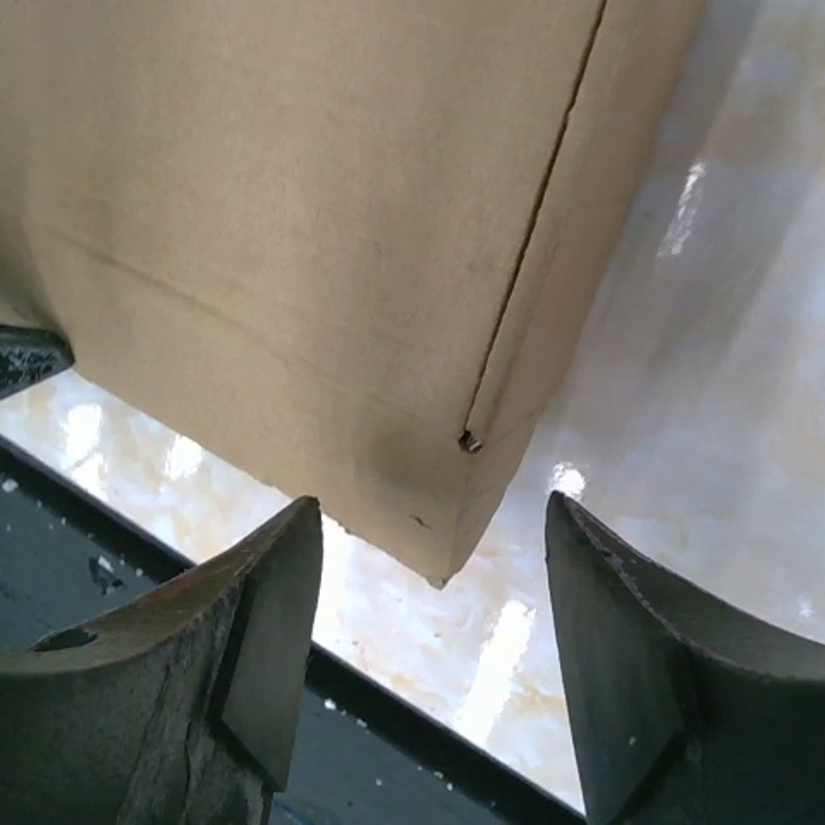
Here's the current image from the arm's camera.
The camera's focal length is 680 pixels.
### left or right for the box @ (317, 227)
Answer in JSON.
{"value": "left"}

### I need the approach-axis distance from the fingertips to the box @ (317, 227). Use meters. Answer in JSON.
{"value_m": 0.035}

